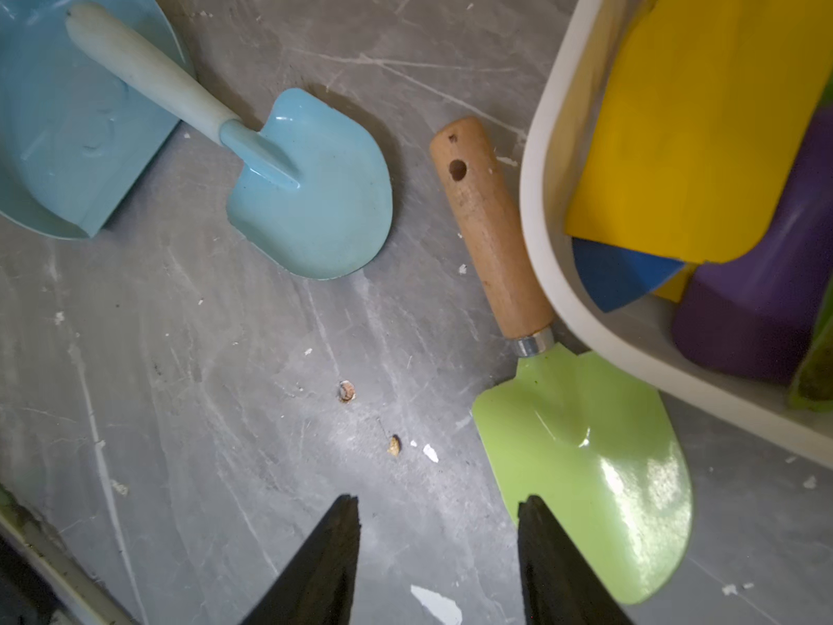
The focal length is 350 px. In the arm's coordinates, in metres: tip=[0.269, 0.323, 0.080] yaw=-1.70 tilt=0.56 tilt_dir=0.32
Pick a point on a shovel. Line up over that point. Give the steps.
Shovel: pixel (308, 202)
Going straight down, the gripper lands at: (474, 435)
Error right in the picture ≈ -0.084 m
Error up in the picture ≈ 0.107 m
Picture right, in the arm's axes = (cos(yaw), sin(yaw)) = (cos(-1.70), sin(-1.70)) = (-0.129, -0.992)
Picture up, in the arm's axes = (-sin(yaw), cos(yaw)) = (0.992, -0.129)
Move = error right · picture right + error up · picture up = -0.084 · (-0.129, -0.992) + 0.107 · (0.992, -0.129) = (0.117, 0.070) m
New position = tip + move = (0.269, 0.323) + (0.117, 0.070) = (0.386, 0.393) m
Length of the move = √(0.117² + 0.070²) = 0.136 m
Lined up before the move (within 0.02 m)? 0.136 ≥ 0.02, so no
